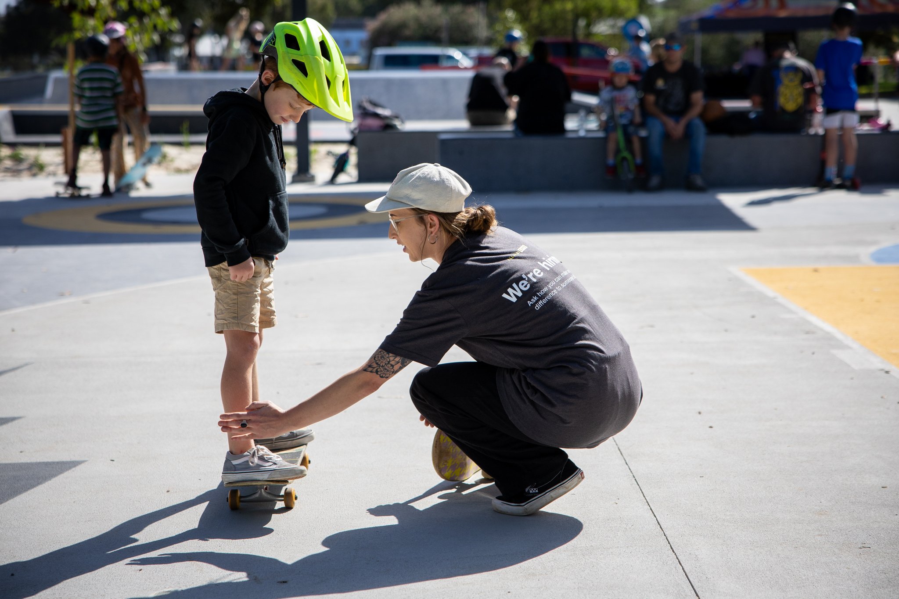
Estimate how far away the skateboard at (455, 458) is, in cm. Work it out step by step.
Endpoints: (436, 430), (478, 471)
Physical size ≈ 22.7 cm
Size in pixels = √((478 - 436)² + (471 - 430)²) = 59 px
Focal length ≈ 870 px
Distance = focal length · physical size / size in pixels = 870 · 22.7 / 59 = 334.7 cm
